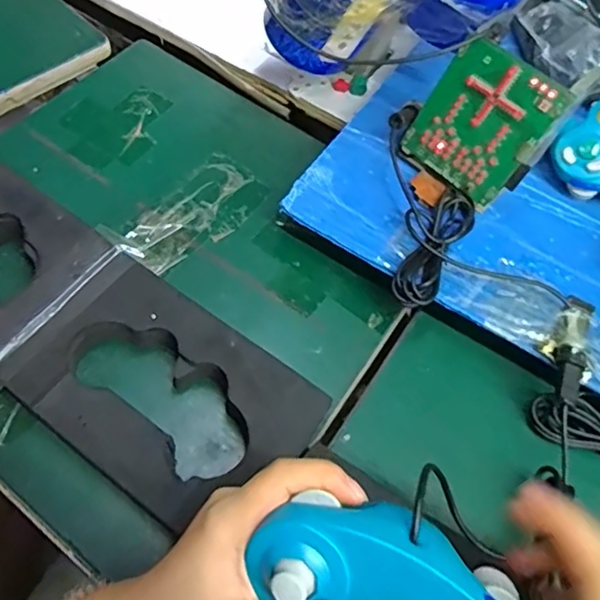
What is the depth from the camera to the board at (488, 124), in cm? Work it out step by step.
Opposite edges: (526, 63), (446, 186)
Real span across the view ≈ 11.3 cm
Span in the image = √((526 − 446)² + (186 − 63)²) = 147 px
Focal length ≈ 560 px
Depth = focal length × real span ÷ span in the image = 560 × 11.3 ÷ 147 = 43.0 cm
